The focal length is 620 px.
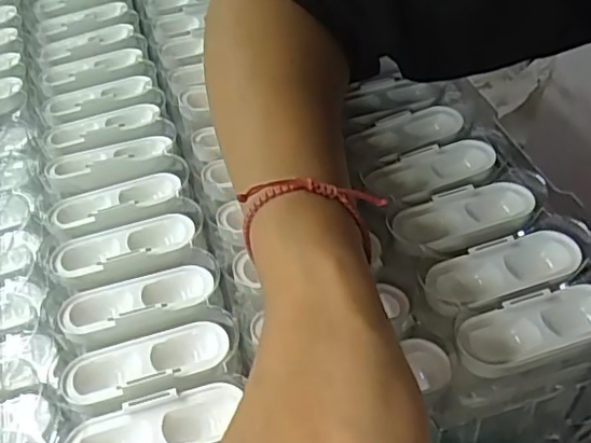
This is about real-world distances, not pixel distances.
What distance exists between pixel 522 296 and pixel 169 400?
14.5 cm

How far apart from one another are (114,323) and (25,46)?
23.8 cm

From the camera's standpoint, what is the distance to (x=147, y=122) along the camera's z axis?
0.34 m

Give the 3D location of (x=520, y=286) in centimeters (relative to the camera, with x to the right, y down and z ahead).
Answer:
(9.2, 2.7, 26.6)

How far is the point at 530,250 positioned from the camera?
0.28 metres

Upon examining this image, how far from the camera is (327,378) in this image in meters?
0.15

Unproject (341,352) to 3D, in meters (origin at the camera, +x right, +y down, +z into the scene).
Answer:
(0.011, 0.033, 0.158)

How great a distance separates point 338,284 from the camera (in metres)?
0.18

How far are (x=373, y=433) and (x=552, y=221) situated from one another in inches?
7.01

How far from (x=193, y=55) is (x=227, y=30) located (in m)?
0.14

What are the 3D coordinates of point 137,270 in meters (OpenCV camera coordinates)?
(-0.072, 0.022, 0.279)

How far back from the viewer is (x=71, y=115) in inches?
13.93

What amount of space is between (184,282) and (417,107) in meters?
0.16

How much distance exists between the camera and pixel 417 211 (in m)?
0.30

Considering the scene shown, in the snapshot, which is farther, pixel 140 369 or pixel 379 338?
pixel 140 369

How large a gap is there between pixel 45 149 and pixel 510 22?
24.0 centimetres

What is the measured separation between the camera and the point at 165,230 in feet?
0.96

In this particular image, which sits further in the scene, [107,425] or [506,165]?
[506,165]

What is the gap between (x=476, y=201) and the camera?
0.30 m

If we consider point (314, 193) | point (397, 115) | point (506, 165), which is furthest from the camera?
point (397, 115)

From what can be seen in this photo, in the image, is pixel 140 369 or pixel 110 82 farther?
pixel 110 82

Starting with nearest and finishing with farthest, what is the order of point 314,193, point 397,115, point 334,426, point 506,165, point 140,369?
point 334,426
point 314,193
point 140,369
point 506,165
point 397,115

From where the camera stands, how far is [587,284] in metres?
0.26
